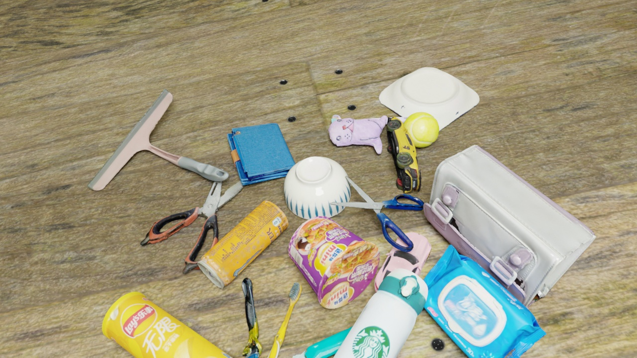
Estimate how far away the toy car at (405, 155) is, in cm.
79.4
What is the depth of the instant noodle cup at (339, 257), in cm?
65.8
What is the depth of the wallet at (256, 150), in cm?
84.8
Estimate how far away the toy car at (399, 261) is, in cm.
67.3
